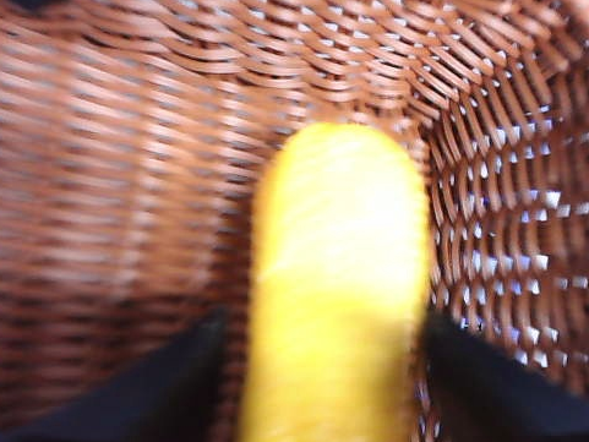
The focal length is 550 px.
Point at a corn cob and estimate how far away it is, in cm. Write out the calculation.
Location: (333, 296)
Endpoints: (250, 310), (421, 323)
Span in the image = √((421 - 250)² + (323 - 310)²) = 171 px
True span ≈ 3.7 cm
Depth = focal length × true span / span in the image = 550 × 3.7 / 171 = 11.9 cm
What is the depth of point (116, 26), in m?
0.16
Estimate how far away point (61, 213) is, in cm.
15.5
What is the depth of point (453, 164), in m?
0.19
